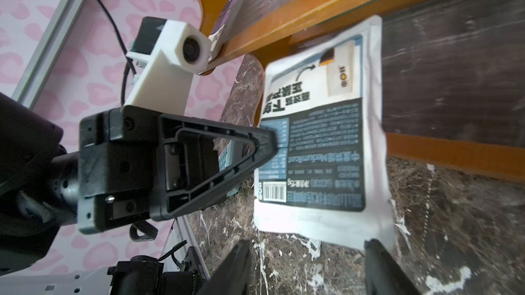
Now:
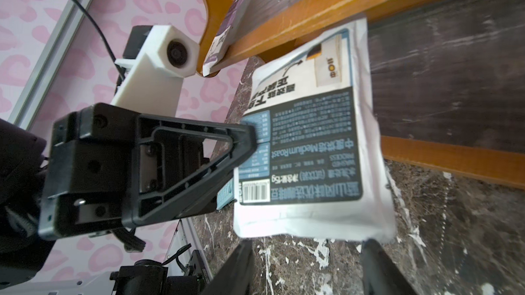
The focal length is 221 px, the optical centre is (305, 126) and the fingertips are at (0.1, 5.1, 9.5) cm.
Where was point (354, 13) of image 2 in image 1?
[337, 13]
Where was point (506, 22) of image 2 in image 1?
[486, 23]
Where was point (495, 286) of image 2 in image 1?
[472, 268]
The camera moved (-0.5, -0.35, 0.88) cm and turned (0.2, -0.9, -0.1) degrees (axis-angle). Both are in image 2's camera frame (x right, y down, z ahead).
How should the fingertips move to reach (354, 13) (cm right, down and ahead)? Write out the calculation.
Same point in image 1: (337, 13)
Lens distortion: small
With the camera's turn undone = (337, 13) rotated by (-0.2, 0.9, 0.1) degrees = (341, 14)
Parallax in x = 341 - 354 = -13 px
Pixels from centre = 341 - 305 = 36 px
Depth = (focal length × move right - pixels from centre × move ahead) / parallax = (221 × (-0.5) - 36 × 0.88) / (-13) = (-110.5 - 31.68) / (-13) = -142.18 / (-13) = 10.9 cm
Right of the camera ≈ 2.4 cm
Down from the camera ≈ -5.2 cm
From the fingertips = (right, down, depth) - fingertips = (2.4, -5.2, 10.9) - (0.1, 5.1, 9.5) = (2.3, -10.3, 1.4) cm
If I closed now, would that point be between the fingertips? no
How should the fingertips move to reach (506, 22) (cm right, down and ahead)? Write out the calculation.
Same point in image 1: (486, 23)
Lens distortion: small
With the camera's turn undone = (486, 23) rotated by (-0.2, 0.9, 0.1) degrees = (492, 23)
Parallax in x = 492 - 506 = -14 px
Pixels from centre = 492 - 305 = 187 px
Depth = (focal length × move right - pixels from centre × move ahead) / parallax = (221 × (-0.5) - 187 × 0.88) / (-14) = (-110.5 - 164.56) / (-14) = -275.06 / (-14) = 19.6 cm
Right of the camera ≈ 17.9 cm
Down from the camera ≈ -8.6 cm
From the fingertips = (right, down, depth) - fingertips = (17.9, -8.6, 19.6) - (0.1, 5.1, 9.5) = (17.8, -13.7, 10.1) cm
If I closed now, would that point be between the fingertips? no
